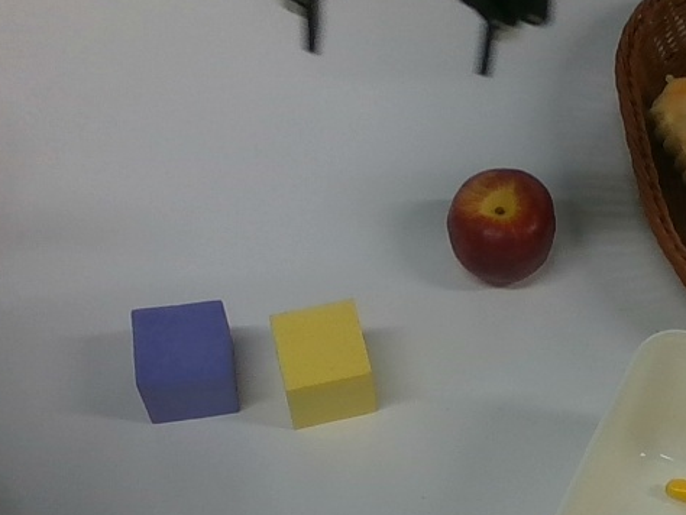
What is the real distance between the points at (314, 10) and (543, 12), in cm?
11.8
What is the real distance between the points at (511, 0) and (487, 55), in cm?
3.6
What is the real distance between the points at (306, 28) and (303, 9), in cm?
1.4
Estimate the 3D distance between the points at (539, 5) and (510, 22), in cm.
2.0
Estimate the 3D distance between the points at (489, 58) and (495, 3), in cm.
4.6
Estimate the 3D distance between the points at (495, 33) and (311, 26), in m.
0.095
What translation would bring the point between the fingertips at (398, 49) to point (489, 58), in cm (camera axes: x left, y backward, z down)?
-4.9, 1.0, 0.7
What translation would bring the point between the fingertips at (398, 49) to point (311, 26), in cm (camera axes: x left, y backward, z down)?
4.3, 2.7, -0.4
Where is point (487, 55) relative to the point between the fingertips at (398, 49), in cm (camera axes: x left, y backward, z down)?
-4.7, 1.7, 0.8
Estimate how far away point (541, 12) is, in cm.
64.2
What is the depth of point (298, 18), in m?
0.666
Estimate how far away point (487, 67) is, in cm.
68.2
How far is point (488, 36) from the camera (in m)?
0.662
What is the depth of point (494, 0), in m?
0.639
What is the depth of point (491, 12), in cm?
64.4
